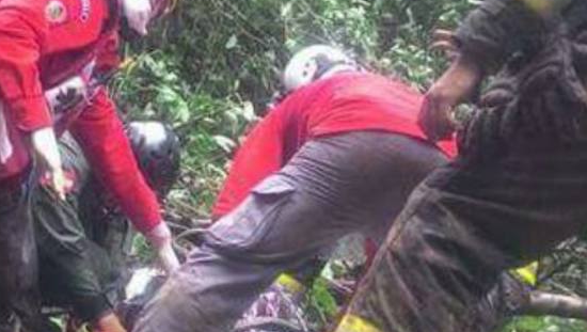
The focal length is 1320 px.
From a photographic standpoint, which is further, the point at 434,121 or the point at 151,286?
the point at 151,286

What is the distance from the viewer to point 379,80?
4.16 metres

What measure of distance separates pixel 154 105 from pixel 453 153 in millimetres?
3090

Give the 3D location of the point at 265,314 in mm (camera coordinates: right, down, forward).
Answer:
(-95, 500, 4459)

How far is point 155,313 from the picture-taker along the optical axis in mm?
3774

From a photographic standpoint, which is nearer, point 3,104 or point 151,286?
point 3,104

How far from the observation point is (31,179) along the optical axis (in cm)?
434

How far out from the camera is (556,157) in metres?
2.94

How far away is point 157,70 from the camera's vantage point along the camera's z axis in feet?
23.0

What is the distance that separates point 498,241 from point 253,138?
5.32ft

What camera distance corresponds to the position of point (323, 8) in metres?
7.50

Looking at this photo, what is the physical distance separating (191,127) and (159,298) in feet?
9.94

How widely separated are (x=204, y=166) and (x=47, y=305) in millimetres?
1889

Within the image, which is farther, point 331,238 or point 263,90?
point 263,90

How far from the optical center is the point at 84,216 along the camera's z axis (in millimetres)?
5064

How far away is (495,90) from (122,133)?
207cm

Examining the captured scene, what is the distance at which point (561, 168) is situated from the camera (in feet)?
9.67

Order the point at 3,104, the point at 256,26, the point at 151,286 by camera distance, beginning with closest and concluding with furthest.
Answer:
the point at 3,104, the point at 151,286, the point at 256,26

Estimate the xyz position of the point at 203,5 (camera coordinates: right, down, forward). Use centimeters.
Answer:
(-53, -94, 779)

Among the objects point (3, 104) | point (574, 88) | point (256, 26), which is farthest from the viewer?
point (256, 26)

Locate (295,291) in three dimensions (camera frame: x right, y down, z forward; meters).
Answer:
(0.01, 0.43, 4.54)

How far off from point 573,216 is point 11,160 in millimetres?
1867

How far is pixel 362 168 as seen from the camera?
3.90m
